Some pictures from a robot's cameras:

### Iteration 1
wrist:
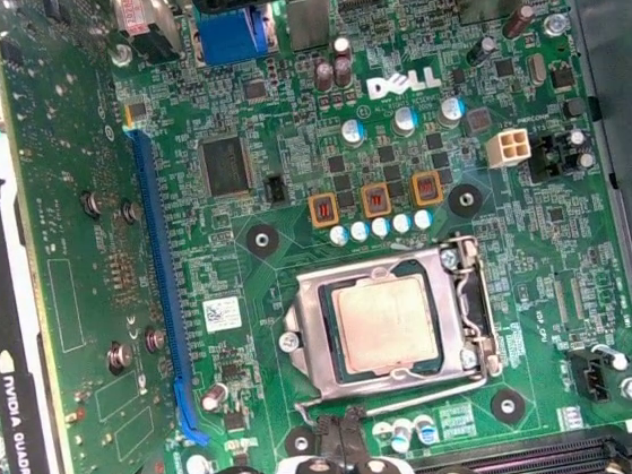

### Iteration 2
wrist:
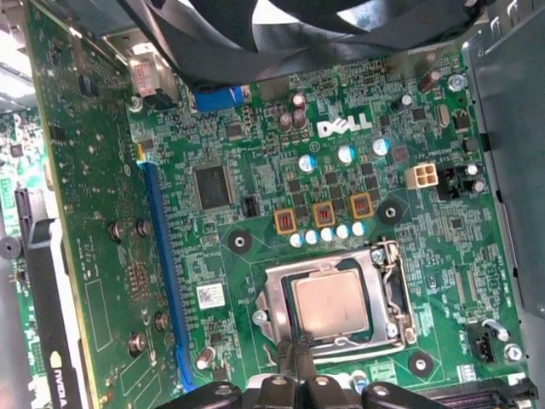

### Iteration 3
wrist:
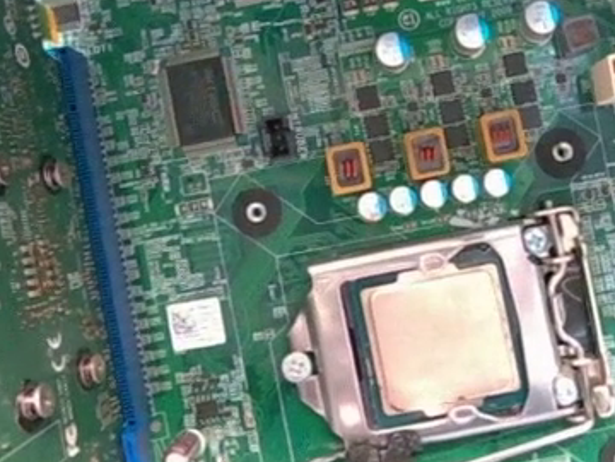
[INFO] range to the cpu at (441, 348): 15.7 centimeters
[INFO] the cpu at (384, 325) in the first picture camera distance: 15.5 centimeters
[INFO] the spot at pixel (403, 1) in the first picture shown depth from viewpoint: 16.7 centimeters
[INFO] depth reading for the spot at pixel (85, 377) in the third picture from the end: 10.0 centimeters
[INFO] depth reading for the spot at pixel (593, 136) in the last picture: 15.8 centimeters
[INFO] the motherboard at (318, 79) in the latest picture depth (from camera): 16.3 centimeters
